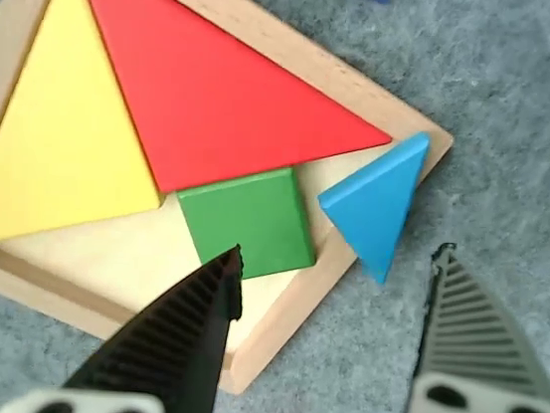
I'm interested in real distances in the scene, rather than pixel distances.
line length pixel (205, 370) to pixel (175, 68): 7.4 cm.
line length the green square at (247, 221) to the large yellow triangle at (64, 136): 5.7 cm.
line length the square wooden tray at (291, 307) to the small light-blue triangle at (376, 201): 5.0 cm.
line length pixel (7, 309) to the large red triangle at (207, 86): 11.4 cm.
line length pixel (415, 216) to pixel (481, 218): 2.1 cm.
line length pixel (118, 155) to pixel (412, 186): 8.2 cm.
